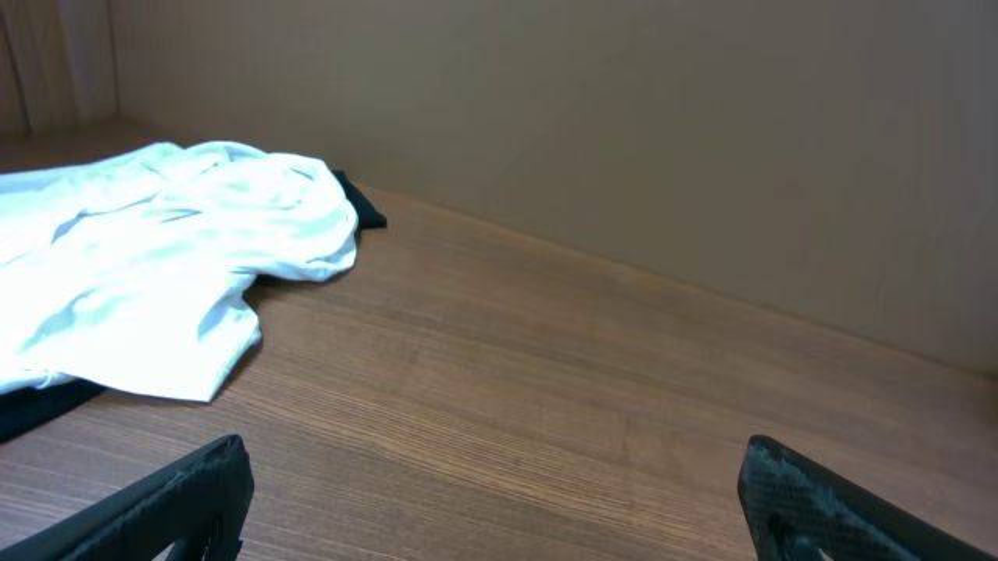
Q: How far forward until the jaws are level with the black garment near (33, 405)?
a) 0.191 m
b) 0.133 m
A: b
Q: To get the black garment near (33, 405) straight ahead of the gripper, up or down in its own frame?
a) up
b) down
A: b
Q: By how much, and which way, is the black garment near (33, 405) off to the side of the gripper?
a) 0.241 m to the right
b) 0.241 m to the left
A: b
